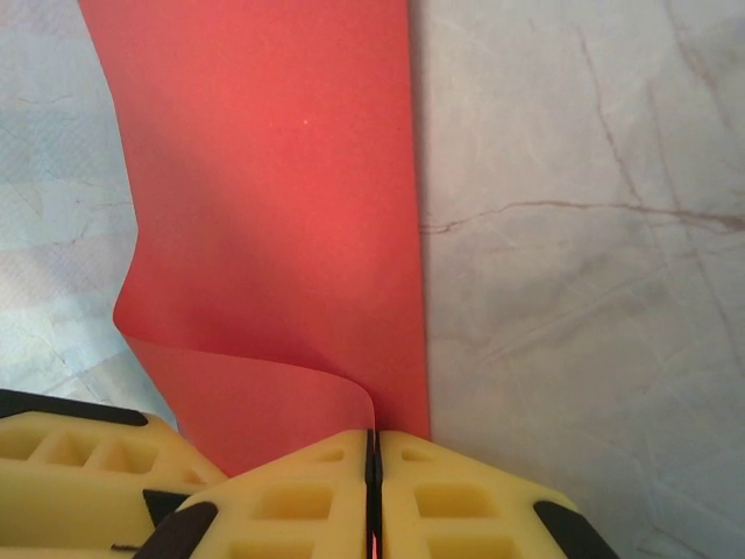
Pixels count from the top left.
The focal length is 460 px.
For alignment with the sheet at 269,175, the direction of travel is left.
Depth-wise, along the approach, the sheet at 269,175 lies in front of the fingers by 2 centimeters.
